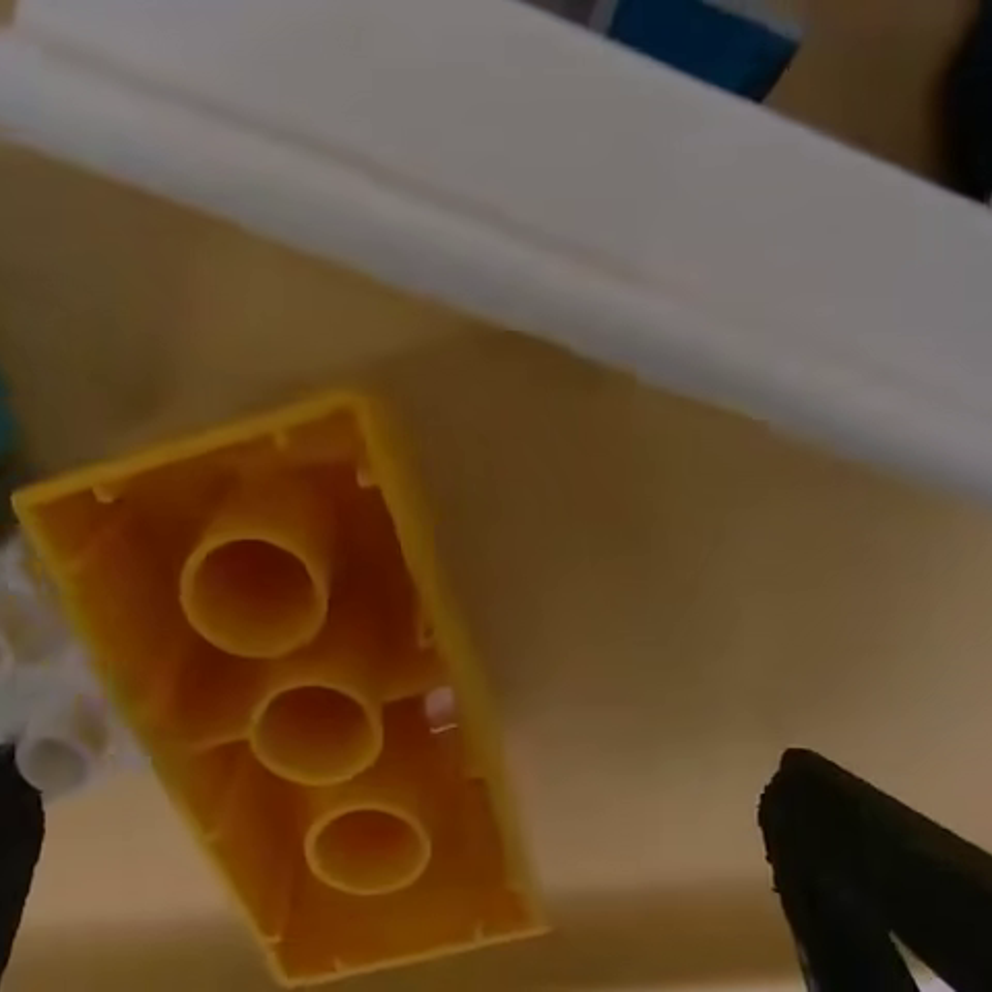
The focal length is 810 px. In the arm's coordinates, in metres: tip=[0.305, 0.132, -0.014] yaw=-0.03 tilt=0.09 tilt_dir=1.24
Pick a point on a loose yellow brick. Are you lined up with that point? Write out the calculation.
Loose yellow brick: pixel (313, 835)
Spot straight below the gripper: (393, 796)
Gap right in the image ~ -0.009 m
Gap up in the image ~ 0.002 m
Image right, in the arm's axes = (cos(yaw), sin(yaw)) = (cos(-0.03), sin(-0.03)) = (1.000, -0.030)
Image up, in the arm's axes = (-sin(yaw), cos(yaw)) = (0.030, 1.000)
Move = gap right * image right + gap up * image up = -0.009 * (1.000, -0.030) + 0.002 * (0.030, 1.000) = (-0.009, 0.002) m
New position = tip + move = (0.305, 0.132) + (-0.009, 0.002) = (0.296, 0.134) m
Distance to move = sqrt((-0.009)**2 + 0.002**2) = 0.009 m
Lined up (within 0.02 m)? 0.009 < 0.02, so yes
